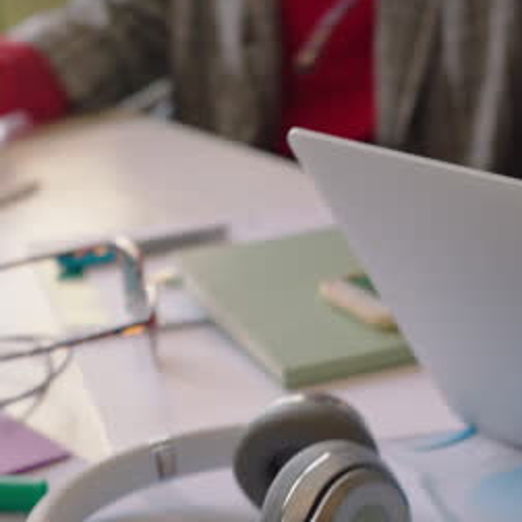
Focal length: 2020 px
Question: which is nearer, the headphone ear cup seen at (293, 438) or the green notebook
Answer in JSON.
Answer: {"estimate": "headphone ear cup"}

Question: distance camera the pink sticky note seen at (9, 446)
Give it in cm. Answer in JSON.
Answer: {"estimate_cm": 110.7}

